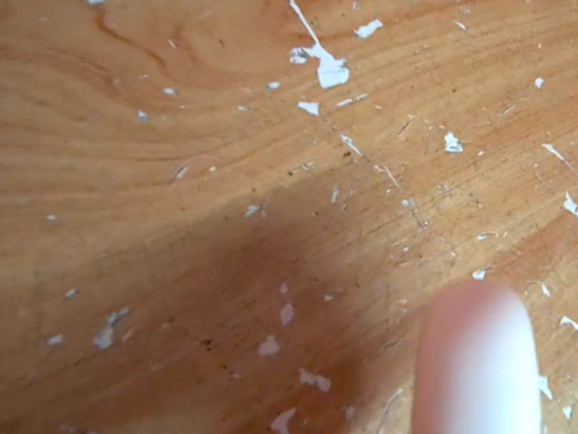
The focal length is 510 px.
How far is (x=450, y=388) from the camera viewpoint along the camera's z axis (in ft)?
0.24

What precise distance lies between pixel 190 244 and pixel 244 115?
0.115ft

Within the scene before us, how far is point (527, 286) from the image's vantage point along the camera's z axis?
15.5cm

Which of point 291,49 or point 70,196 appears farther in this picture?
point 291,49

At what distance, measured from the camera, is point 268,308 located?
138mm

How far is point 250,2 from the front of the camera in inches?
6.20

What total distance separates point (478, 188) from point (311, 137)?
0.06 m

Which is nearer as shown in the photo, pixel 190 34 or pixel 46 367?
pixel 46 367

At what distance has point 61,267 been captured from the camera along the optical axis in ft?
0.43

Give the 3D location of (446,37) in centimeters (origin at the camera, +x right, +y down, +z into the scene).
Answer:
(5.4, -5.9, 17.2)

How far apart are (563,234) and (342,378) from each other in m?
0.09

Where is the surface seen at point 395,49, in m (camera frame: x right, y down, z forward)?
(0.034, -0.051, 0.165)

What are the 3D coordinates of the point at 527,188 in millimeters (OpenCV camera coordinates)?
(81, -9, 164)

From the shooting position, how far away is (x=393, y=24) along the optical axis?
16.8 cm

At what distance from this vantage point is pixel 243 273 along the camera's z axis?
139 millimetres

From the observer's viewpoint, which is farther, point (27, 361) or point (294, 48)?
point (294, 48)

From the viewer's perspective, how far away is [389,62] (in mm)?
164

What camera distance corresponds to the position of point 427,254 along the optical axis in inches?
5.91

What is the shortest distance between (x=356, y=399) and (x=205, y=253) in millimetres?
51

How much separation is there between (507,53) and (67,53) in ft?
0.44
